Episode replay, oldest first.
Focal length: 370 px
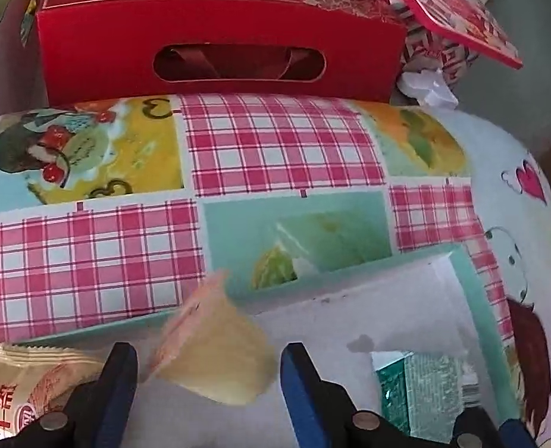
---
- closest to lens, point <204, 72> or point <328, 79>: point <204, 72>
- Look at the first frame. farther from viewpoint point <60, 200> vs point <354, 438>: point <60, 200>
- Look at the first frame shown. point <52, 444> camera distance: 2.1 in
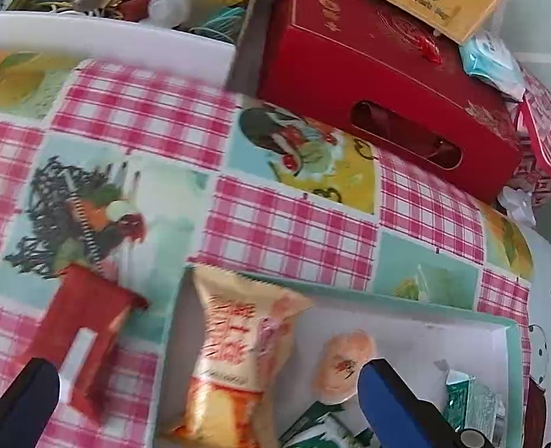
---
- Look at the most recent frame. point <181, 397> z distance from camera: 6.7 in
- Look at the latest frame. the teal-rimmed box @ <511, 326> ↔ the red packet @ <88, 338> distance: 13.0 in
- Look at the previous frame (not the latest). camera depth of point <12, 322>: 5.7 in
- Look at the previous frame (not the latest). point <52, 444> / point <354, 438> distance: 2.6 in
